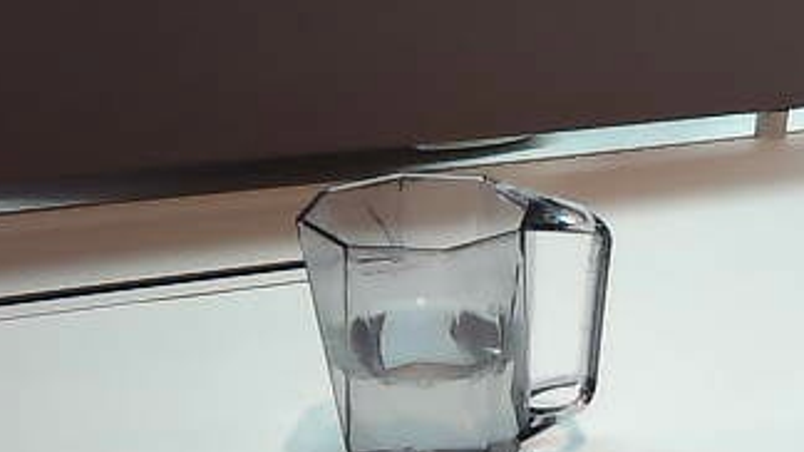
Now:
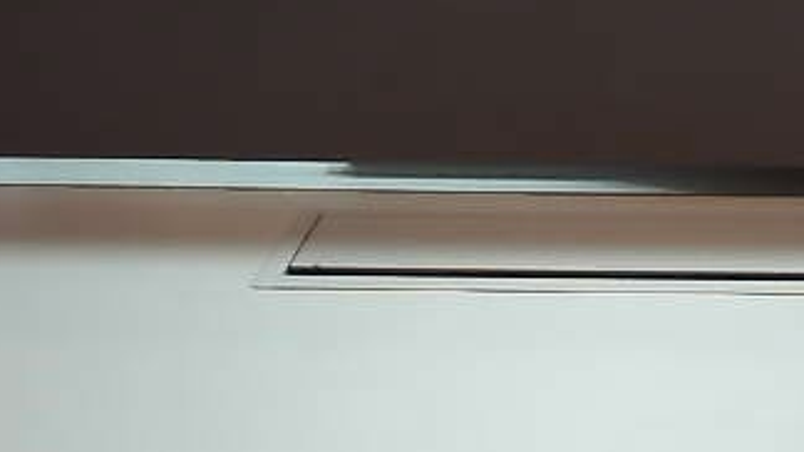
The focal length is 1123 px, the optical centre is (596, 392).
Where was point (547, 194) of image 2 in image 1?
out of view
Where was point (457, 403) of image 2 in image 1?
out of view
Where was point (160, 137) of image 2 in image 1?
out of view
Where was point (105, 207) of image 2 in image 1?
out of view
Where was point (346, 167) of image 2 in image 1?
out of view
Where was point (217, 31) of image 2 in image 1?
out of view
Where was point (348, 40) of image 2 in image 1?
out of view
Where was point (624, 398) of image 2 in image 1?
[5, 437]
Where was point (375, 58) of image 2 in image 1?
out of view
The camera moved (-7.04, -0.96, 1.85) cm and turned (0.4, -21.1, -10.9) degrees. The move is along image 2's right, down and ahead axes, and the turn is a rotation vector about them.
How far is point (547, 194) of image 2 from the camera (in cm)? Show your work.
In image 1: out of view, so can't triangulate
Depth by eye ≈ 72.7 cm
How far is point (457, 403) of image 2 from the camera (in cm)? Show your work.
In image 1: out of view, so can't triangulate
Depth by eye ≈ 48.7 cm
